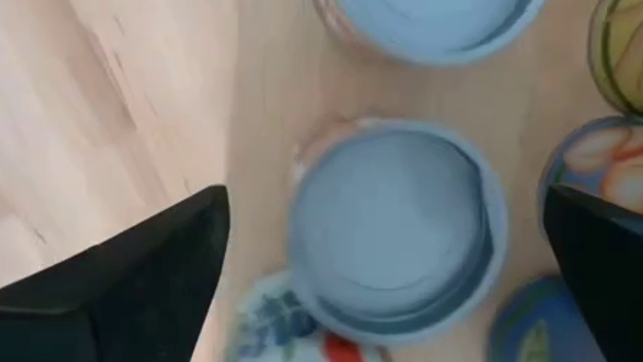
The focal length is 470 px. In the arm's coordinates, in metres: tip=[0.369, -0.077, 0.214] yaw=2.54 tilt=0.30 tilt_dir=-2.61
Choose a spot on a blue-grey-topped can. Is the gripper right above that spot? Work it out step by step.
Blue-grey-topped can: at (388, 227)
Going straight down, the gripper lands at: (379, 184)
Gap right in the image ≈ 0.003 m
Gap up in the image ≈ -0.013 m
Image right, in the arm's axes = (cos(yaw), sin(yaw)) = (cos(2.54), sin(2.54)) = (-0.824, 0.566)
Image up, in the arm's axes = (-sin(yaw), cos(yaw)) = (-0.566, -0.824)
Move = gap right × image right + gap up × image up = 0.003 × (-0.824, 0.566) + (-0.013) × (-0.566, -0.824) = (0.005, 0.012) m
New position = tip + move = (0.369, -0.077) + (0.005, 0.012) = (0.374, -0.065) m
Length of the move = √(0.005² + 0.012²) = 0.013 m
Lined up (within 0.02 m)? 0.013 < 0.02, so yes
